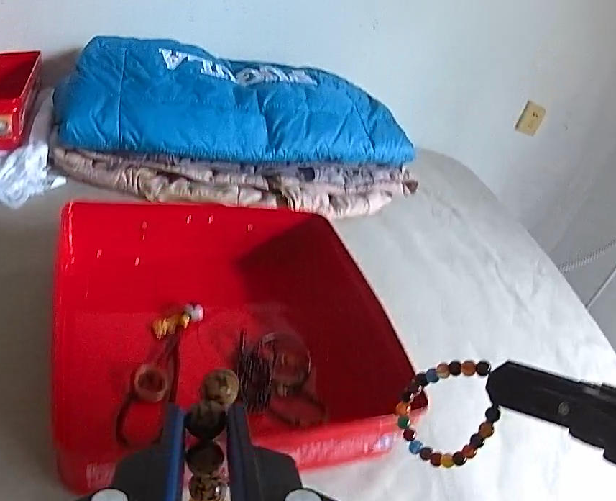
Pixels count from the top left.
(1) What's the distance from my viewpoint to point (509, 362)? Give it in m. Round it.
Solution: ~0.18 m
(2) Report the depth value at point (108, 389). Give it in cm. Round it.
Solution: ~28 cm
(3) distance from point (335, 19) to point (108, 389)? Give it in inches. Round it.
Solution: ~29 in
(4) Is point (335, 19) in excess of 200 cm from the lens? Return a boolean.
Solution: False
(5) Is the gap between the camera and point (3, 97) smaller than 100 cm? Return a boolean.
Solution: True
